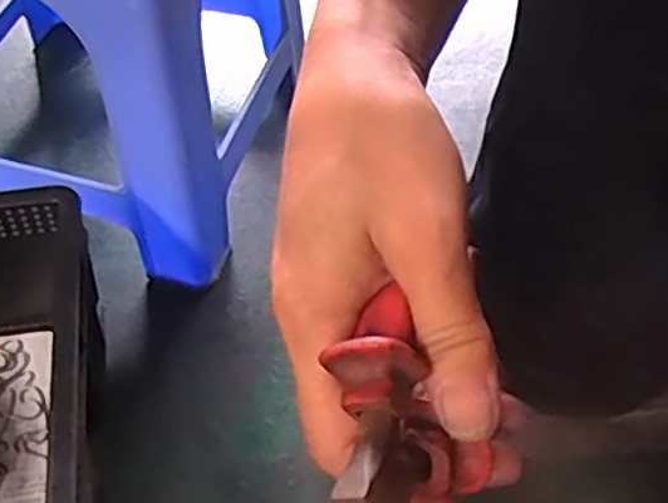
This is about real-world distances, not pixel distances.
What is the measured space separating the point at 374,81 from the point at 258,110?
36.6 cm

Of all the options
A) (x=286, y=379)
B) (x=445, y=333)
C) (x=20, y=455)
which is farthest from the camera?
(x=286, y=379)

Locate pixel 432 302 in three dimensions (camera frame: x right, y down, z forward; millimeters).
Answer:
(25, 13, 212)

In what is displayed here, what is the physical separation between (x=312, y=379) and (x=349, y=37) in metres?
0.10

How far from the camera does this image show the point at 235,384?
1.693 ft

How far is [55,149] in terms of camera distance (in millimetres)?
645

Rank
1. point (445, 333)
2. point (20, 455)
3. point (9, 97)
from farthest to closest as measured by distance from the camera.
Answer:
1. point (9, 97)
2. point (20, 455)
3. point (445, 333)

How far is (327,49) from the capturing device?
23.6 centimetres

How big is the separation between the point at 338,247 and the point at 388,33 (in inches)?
2.69

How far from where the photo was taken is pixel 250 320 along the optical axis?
21.54 inches

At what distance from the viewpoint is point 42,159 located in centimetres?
63.6

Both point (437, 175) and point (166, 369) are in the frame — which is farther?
point (166, 369)

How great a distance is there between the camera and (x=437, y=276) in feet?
0.69

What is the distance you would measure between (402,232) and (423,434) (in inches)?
2.14

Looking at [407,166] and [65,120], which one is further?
[65,120]

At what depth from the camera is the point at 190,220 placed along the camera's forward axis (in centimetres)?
52.1

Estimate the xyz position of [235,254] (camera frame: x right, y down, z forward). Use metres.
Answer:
(-0.071, 0.002, 0.571)

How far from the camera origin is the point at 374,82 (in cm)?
22.6

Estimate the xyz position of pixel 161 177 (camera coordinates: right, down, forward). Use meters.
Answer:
(-0.110, -0.047, 0.498)

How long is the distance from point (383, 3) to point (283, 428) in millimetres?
313

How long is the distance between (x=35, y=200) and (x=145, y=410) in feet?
0.50

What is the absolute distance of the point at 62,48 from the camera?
73.5cm

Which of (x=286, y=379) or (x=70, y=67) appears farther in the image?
(x=70, y=67)
